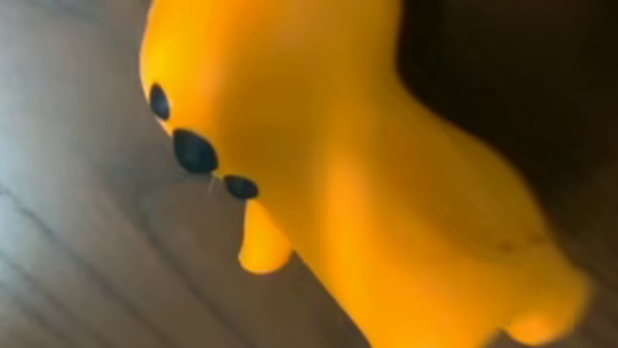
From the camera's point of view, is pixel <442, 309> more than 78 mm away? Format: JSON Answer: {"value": true}
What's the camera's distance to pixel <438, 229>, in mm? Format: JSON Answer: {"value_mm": 162}
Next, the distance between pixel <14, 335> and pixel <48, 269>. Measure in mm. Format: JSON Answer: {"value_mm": 30}
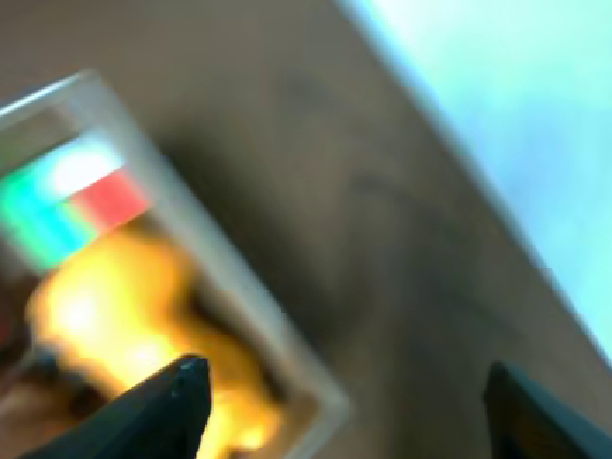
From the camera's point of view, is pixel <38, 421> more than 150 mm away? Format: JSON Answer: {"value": true}
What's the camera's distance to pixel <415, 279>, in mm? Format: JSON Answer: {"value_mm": 351}
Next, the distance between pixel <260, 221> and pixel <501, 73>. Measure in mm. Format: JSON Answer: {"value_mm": 205}
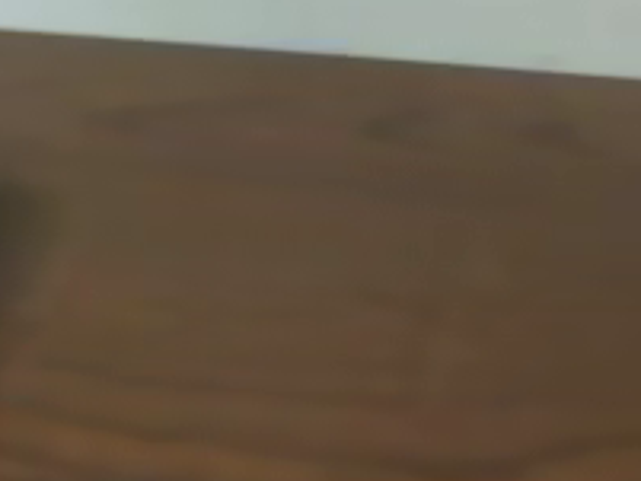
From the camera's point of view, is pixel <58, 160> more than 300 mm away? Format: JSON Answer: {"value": true}
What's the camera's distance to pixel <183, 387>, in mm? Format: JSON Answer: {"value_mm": 366}
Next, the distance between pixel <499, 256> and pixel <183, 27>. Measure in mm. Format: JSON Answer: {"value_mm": 273}
